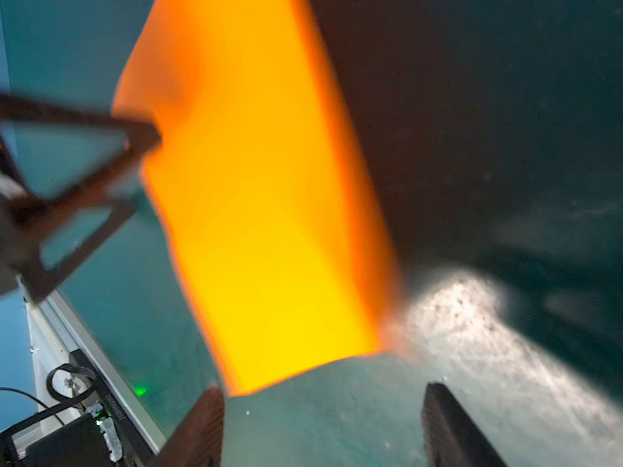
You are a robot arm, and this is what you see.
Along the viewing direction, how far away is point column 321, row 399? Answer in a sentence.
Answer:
Point column 321, row 399 sits about 176 mm away.
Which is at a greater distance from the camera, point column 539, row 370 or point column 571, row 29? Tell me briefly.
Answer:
Farther: point column 539, row 370
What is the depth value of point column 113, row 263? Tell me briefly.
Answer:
Around 311 mm.
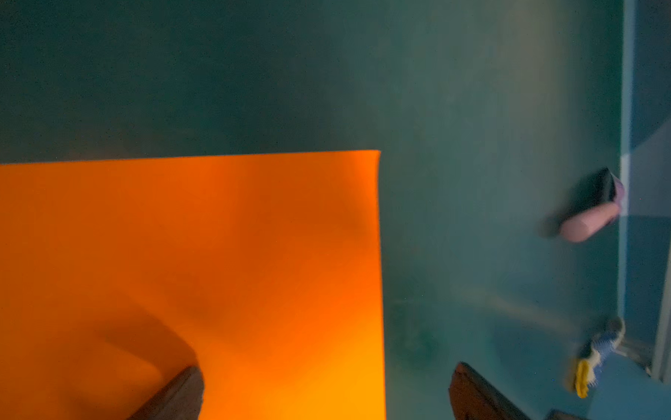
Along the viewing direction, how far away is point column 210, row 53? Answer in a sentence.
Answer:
Point column 210, row 53 sits about 88 mm away.
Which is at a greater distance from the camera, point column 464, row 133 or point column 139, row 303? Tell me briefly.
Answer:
Farther: point column 464, row 133
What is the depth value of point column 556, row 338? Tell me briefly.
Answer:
Around 354 mm.
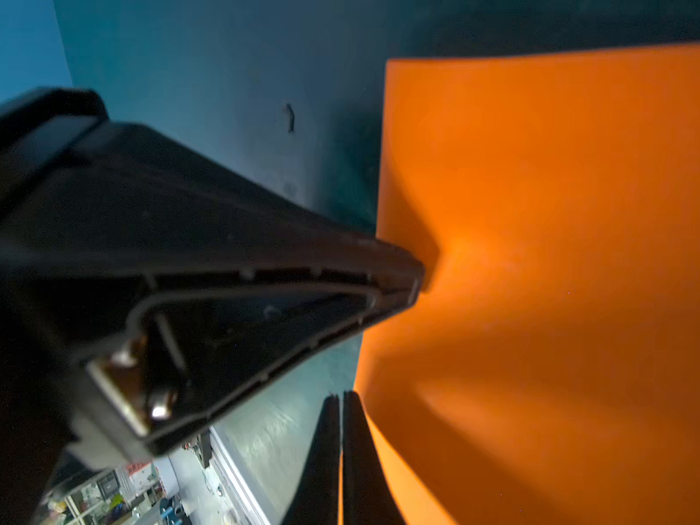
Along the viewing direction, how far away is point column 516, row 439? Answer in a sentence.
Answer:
Point column 516, row 439 sits about 80 mm away.
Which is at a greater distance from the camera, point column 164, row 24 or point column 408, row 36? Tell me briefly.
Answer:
Farther: point column 164, row 24
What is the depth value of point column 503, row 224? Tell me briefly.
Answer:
Around 66 mm.
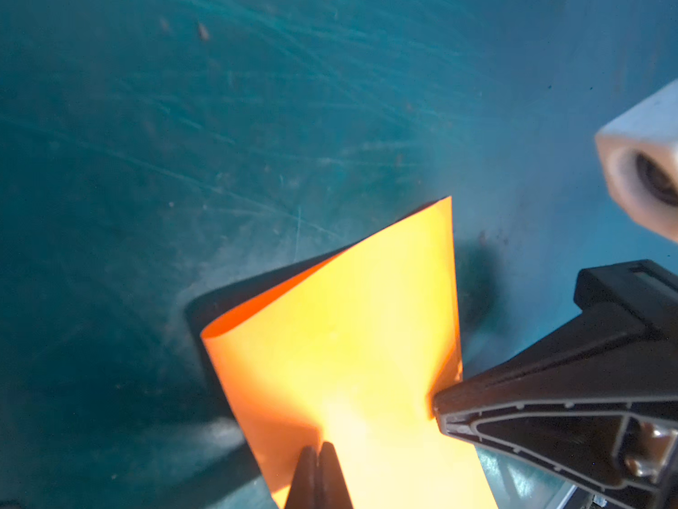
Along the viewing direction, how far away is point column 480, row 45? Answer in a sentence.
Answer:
Point column 480, row 45 sits about 115 mm away.
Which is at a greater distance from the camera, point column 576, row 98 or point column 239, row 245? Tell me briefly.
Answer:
Farther: point column 576, row 98
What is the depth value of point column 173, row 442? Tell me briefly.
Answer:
Around 73 mm.
